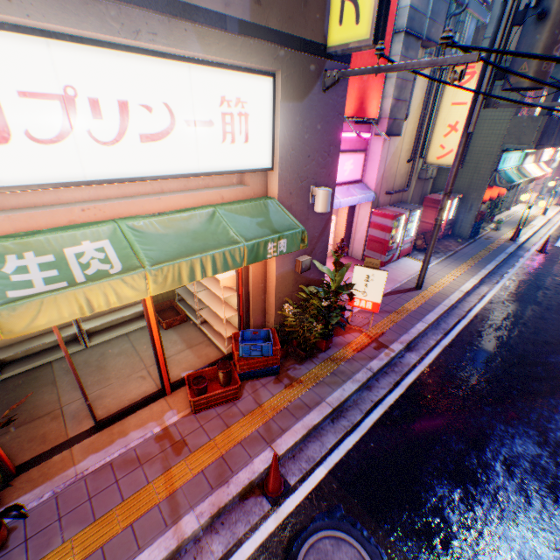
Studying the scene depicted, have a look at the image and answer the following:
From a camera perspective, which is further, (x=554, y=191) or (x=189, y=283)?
(x=554, y=191)

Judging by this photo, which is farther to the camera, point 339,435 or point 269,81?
point 339,435

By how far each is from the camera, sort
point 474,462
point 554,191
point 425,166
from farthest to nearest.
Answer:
point 554,191, point 425,166, point 474,462

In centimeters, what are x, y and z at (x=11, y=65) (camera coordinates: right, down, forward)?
(-238, -191, 248)

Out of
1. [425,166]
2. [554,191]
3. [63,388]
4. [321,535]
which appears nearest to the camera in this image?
[321,535]

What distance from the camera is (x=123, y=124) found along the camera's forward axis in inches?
125

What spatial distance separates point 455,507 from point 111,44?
24.1ft

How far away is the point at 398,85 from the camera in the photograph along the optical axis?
319 inches

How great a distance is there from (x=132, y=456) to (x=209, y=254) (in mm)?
3548

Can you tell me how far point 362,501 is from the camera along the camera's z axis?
13.7 feet

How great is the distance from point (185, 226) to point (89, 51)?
1982 millimetres

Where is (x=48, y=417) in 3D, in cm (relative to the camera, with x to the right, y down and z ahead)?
(-411, 245, 497)

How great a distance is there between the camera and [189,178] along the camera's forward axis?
170 inches

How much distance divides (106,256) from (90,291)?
0.54m

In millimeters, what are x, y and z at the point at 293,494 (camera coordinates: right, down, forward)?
(205, 3249, 4234)

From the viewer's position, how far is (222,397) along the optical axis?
526 centimetres

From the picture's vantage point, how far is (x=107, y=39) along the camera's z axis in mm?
2836

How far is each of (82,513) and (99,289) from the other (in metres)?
3.29

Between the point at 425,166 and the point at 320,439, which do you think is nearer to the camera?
the point at 320,439

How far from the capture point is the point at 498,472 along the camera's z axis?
4617 millimetres

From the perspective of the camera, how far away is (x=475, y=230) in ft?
47.5

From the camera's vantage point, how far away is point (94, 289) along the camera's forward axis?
2.85 metres

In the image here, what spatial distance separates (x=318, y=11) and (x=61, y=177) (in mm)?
4215
